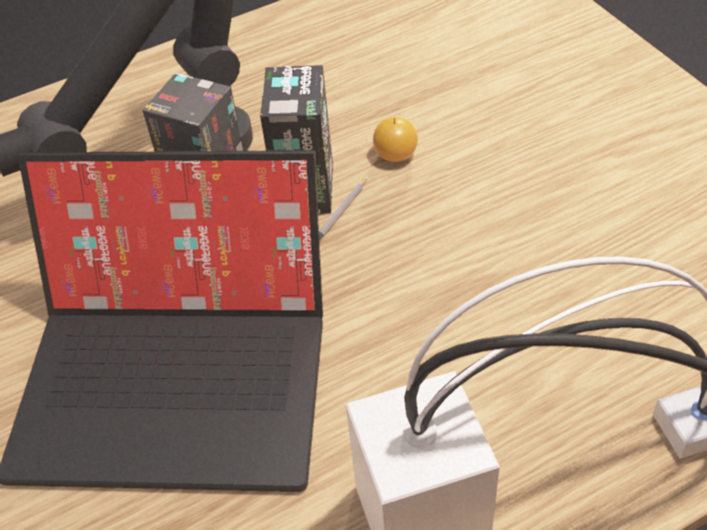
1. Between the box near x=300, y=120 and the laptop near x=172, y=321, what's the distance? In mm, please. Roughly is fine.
About 275 mm.
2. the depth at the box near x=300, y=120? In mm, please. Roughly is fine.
Estimated at 1100 mm.
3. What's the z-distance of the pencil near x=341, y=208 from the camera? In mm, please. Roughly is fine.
1211 mm.
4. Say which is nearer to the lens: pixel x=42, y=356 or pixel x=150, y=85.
Pixel x=42, y=356, I think.
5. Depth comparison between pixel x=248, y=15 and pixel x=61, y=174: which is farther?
The farther one is pixel x=248, y=15.
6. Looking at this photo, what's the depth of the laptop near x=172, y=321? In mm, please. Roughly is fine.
Its depth is about 1103 mm.
